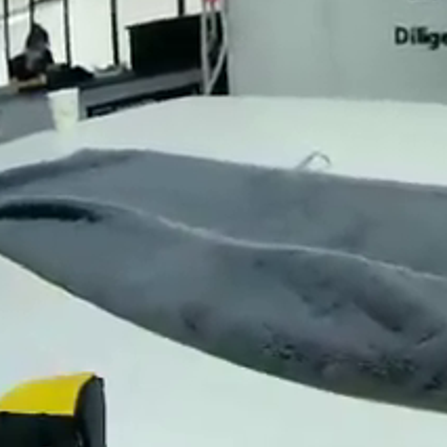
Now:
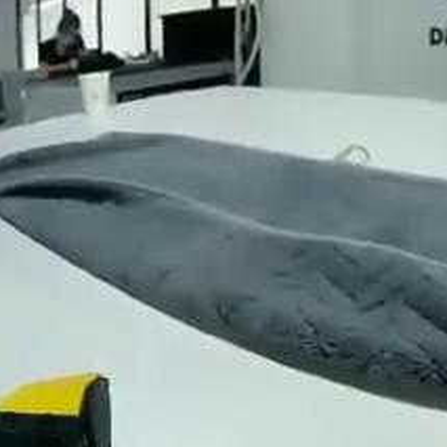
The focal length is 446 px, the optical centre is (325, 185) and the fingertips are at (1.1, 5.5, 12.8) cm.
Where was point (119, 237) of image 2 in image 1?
[94, 256]
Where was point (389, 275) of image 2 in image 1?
[342, 281]
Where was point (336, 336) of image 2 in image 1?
[293, 339]
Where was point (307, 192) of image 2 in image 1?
[271, 201]
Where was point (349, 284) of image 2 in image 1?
[306, 290]
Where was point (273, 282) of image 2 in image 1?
[237, 292]
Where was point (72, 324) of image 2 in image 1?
[51, 343]
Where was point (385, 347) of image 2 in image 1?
[337, 348]
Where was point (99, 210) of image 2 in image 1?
[74, 229]
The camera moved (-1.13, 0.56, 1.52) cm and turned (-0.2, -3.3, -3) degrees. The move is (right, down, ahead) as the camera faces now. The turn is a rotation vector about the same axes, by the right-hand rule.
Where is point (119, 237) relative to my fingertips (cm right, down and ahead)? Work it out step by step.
Same point in image 1: (94, 256)
Lens distortion: too large to triangulate
Depth ~ 26.9 cm
Right of the camera ~ -13.5 cm
Down from the camera ~ 3.4 cm
From the fingertips = (right, down, depth) - fingertips = (-13.5, 3.4, 26.9) - (1.1, 5.5, 12.8) = (-14.6, -2.1, 14.1) cm
Between the fingers? no
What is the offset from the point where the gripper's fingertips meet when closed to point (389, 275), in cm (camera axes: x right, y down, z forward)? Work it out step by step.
Same point in image 1: (342, 281)
Lens distortion: small
Without the rotation = (342, 281) rotated by (0.2, 3.3, 3) degrees = (363, 281)
Disparity in x = 363 - 389 = -26 px
Pixels from centre = 363 - 325 = 38 px
Depth = (focal length * move right - pixels from centre * move ahead) / disparity = (446 * (-1.13) - 38 * 1.52) / (-26) = (-503.98 - 57.76) / (-26) = -561.74 / (-26) = 21.6 cm
Right of the camera = (x - centre x) * depth / focal length = (389 - 325) * 21.6 / 446 = 3.1 cm
Down from the camera = (y - centre y) * depth / focal length = (275 - 185) * 21.6 / 446 = 4.4 cm
From the fingertips = (right, down, depth) - fingertips = (3.1, 4.4, 21.6) - (1.1, 5.5, 12.8) = (2.0, -1.1, 8.8) cm
Between the fingers? no
